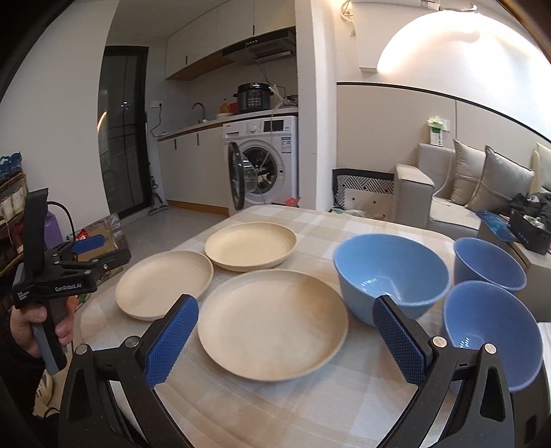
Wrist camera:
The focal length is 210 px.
**Which sits further from the lens, the large bowl at (391,274) or the worktop at (344,396)?**
the large bowl

**distance from camera to point (394,393)?**
about 6.4 inches

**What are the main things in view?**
Beige plates or shallow bowls, blue bowls, a table, a washing machine, a sofa with cushions, a dark door, kitchen cabinets, a hand holding a black device, and black gripper fingers.

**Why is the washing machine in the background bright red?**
It isn't red; it's white.

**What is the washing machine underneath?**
The kitchen counter.

